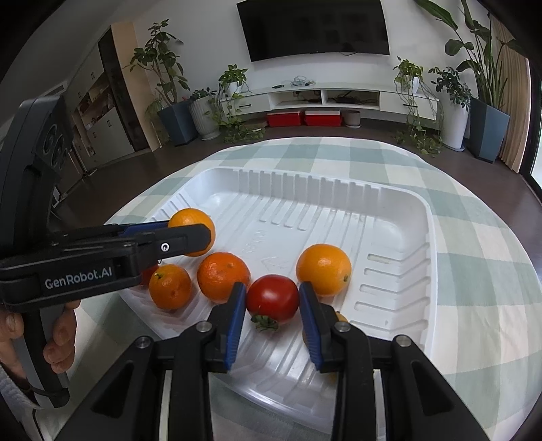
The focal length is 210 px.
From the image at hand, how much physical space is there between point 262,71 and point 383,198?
2200 mm

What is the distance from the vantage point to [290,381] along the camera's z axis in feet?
0.349

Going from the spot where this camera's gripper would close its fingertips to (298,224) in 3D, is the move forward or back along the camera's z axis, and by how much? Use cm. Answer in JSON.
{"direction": "forward", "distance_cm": 7.3}

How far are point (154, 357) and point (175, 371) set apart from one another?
0.058 ft

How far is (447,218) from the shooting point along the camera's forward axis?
6.52 inches

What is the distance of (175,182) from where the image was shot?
1.055 ft

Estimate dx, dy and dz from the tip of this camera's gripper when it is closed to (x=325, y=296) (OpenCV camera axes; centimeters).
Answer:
(3.7, 0.9, 1.3)

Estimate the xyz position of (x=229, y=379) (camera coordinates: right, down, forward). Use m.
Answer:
(-0.022, 0.075, 0.087)

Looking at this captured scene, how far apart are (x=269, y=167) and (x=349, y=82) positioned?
1940 mm

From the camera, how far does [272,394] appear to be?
0.081 meters

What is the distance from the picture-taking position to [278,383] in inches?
3.95

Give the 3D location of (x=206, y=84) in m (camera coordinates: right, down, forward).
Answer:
(-0.748, -1.714, 1.843)

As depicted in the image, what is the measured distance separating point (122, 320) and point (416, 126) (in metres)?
1.969

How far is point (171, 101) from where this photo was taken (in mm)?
1945

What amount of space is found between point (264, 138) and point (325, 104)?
0.655 m

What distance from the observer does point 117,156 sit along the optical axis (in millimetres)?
2838

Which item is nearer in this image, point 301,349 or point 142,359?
point 142,359

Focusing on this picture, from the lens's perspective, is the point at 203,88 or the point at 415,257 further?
the point at 203,88

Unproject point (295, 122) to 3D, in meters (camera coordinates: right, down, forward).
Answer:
(0.234, -1.113, 1.847)

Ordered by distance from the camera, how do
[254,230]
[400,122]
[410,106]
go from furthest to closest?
[400,122] → [410,106] → [254,230]

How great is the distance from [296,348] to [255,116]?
231.5 cm

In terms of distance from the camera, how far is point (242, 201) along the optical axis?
0.246 m

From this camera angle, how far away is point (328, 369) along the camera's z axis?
6.5 cm

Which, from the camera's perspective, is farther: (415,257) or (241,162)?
(241,162)

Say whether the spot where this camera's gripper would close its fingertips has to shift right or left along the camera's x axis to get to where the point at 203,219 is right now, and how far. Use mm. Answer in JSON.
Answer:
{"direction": "left", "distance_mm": 56}

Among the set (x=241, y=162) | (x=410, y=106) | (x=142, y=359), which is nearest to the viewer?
(x=142, y=359)

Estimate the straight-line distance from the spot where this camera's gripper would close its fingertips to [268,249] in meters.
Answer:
0.061
